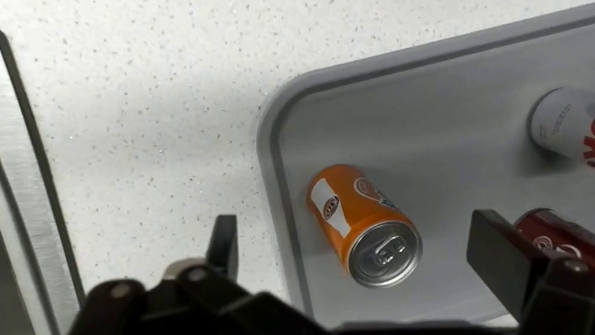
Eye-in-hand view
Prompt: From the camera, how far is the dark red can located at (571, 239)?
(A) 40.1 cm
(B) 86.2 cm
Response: A

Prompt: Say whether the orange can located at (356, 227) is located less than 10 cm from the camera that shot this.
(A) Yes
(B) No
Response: B

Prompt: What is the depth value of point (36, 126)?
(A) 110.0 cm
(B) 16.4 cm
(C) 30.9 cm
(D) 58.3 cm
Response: C

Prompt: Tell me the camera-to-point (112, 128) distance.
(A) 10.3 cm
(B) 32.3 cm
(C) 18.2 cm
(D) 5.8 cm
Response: B

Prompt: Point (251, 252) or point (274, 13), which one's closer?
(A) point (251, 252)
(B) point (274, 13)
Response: B

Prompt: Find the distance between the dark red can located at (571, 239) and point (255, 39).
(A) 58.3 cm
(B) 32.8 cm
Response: B

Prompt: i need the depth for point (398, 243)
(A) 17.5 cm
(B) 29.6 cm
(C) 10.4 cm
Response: B

